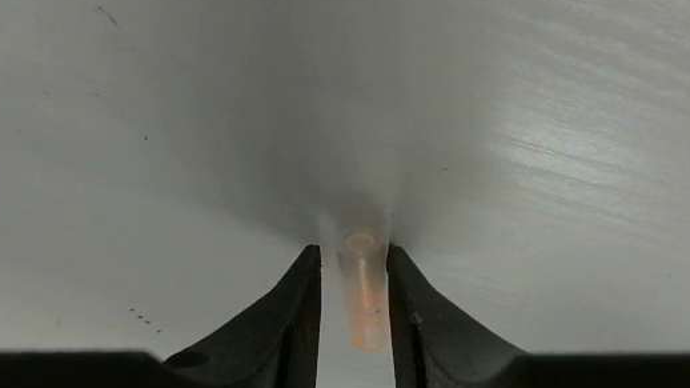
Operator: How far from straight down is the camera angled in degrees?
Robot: 35 deg
